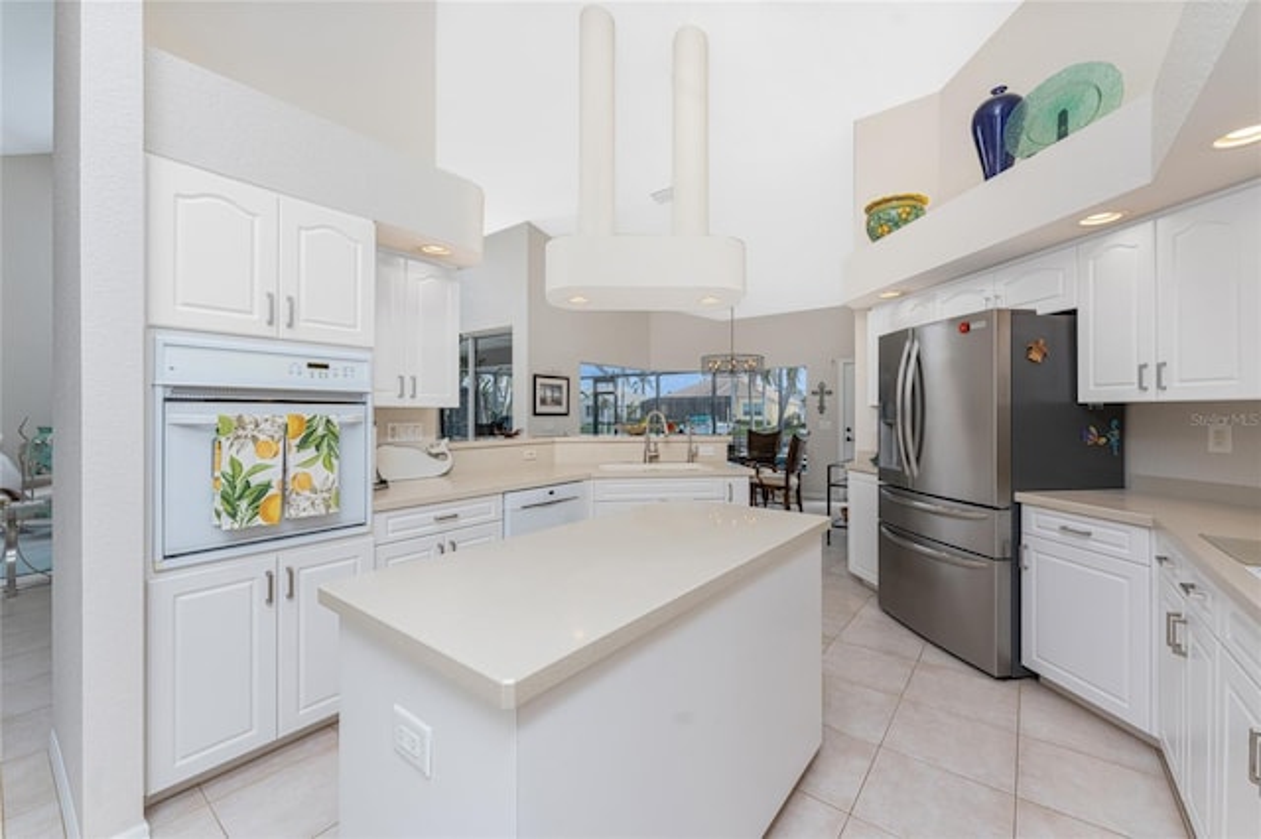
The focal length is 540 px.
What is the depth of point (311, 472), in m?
1.984
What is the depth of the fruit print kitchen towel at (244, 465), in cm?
182.4
